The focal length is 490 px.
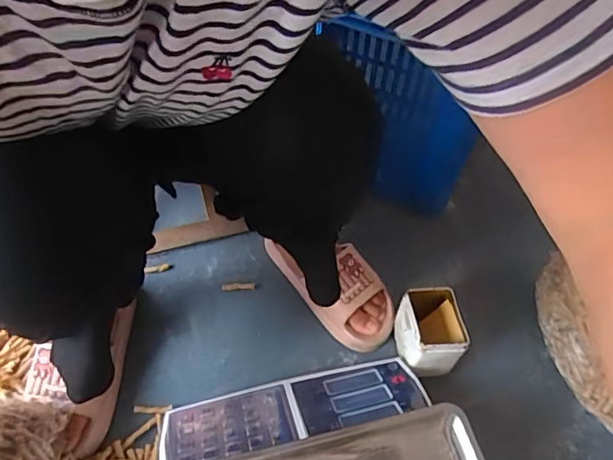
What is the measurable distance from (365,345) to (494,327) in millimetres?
198

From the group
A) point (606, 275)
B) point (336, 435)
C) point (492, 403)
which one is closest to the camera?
point (606, 275)

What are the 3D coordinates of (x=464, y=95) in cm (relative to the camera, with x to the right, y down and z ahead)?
(7.5, -6.4, 23.5)

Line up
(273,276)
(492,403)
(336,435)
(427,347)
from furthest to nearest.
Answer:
(273,276) → (492,403) → (427,347) → (336,435)

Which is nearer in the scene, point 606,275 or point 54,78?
point 606,275

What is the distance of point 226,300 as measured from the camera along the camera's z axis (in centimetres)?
73.3

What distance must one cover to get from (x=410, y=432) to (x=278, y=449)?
0.142 m

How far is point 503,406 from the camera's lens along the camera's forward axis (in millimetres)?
658

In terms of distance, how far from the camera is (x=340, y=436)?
53.0 centimetres

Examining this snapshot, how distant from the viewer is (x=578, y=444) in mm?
620

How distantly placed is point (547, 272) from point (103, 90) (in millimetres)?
631

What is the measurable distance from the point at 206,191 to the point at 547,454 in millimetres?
590

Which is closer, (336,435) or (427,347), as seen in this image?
(336,435)

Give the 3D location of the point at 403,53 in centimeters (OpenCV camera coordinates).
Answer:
(12.7, -23.1, 64.9)

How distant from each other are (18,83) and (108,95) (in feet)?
0.151

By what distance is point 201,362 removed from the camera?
0.671 meters

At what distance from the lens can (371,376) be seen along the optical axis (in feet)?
2.055

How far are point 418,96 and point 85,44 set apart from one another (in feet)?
1.768

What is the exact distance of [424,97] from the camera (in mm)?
693

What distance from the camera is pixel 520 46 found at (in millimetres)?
205

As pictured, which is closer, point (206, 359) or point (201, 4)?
point (201, 4)

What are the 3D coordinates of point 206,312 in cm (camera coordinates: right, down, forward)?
(-14.6, 12.1, 72.0)

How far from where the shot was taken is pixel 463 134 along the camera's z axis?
76.3 centimetres
